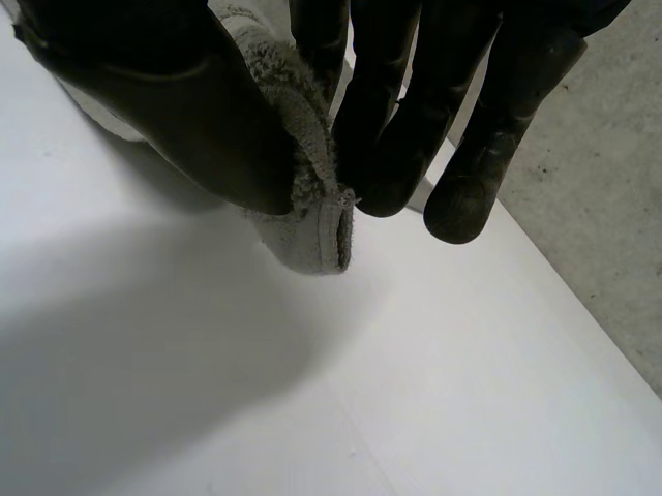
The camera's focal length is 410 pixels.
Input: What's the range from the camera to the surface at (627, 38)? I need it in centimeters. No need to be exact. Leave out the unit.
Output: 52
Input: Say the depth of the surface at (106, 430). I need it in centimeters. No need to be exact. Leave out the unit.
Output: 12
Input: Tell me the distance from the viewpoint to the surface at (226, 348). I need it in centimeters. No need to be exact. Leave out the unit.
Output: 16
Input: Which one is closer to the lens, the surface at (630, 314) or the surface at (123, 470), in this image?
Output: surface at (123, 470)
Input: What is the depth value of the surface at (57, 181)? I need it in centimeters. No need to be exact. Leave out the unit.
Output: 15
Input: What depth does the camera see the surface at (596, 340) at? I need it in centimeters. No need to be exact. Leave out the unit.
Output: 52
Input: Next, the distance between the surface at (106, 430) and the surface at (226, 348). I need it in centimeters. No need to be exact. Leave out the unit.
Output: 5
